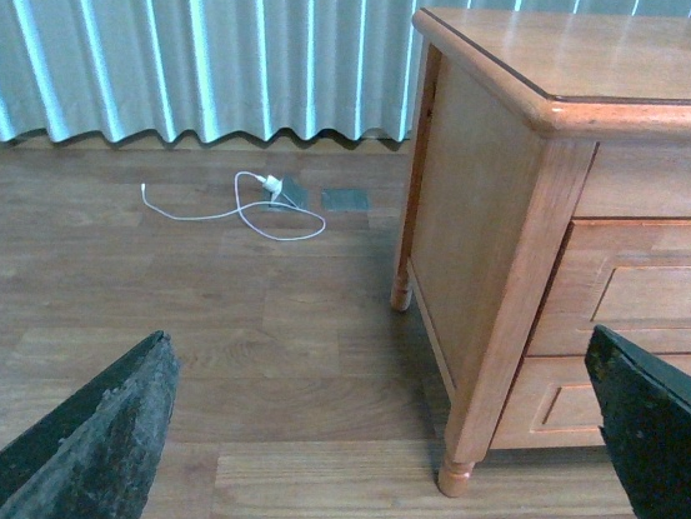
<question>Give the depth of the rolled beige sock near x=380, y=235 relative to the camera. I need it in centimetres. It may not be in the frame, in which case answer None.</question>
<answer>None</answer>
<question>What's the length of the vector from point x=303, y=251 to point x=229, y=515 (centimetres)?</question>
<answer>59.1</answer>
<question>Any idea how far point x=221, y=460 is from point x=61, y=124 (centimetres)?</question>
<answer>123.7</answer>
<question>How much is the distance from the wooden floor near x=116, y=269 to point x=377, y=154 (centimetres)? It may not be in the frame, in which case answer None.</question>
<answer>88.2</answer>
